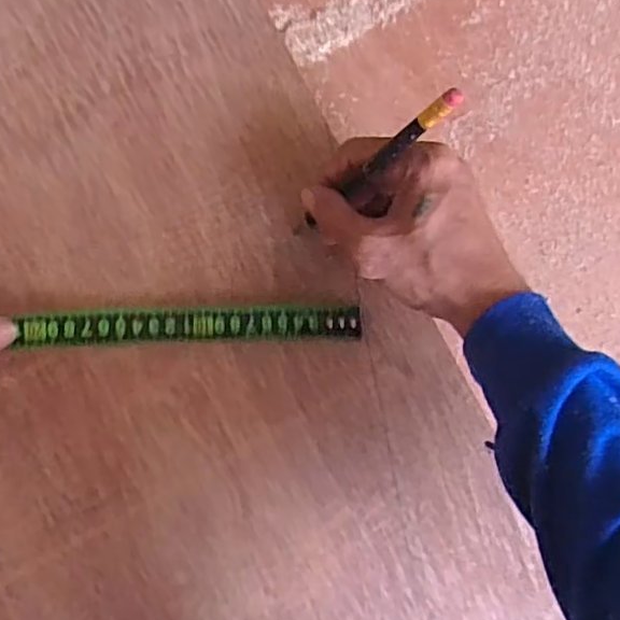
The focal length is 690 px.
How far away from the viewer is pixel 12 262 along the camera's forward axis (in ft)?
1.446

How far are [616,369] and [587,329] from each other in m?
0.176

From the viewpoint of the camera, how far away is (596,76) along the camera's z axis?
1.696 feet

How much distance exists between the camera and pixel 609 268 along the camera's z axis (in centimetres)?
51.2

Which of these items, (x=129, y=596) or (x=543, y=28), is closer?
(x=129, y=596)

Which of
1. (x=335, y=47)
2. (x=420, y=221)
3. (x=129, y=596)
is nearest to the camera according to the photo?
(x=420, y=221)

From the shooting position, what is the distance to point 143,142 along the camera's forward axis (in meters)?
0.454

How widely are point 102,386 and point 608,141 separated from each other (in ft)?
1.327

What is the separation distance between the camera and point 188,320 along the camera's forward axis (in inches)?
17.15

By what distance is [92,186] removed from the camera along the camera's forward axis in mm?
450

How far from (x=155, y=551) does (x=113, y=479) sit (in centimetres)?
5.3

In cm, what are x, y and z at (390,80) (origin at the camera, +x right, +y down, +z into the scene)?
(5.9, -16.9, 50.3)

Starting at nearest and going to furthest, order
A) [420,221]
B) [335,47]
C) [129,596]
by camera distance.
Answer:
[420,221]
[129,596]
[335,47]

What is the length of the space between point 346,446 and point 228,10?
0.987 feet

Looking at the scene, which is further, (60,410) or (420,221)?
(60,410)

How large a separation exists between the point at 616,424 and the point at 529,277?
198 millimetres

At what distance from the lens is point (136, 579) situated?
1.438ft

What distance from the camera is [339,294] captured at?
0.454 metres

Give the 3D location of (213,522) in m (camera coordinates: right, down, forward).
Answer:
(-0.061, 0.135, 0.446)

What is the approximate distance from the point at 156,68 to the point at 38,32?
79 mm

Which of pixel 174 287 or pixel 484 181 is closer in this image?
pixel 174 287

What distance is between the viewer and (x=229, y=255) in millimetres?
453

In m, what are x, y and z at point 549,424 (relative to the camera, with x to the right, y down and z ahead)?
(0.113, 0.054, 0.326)
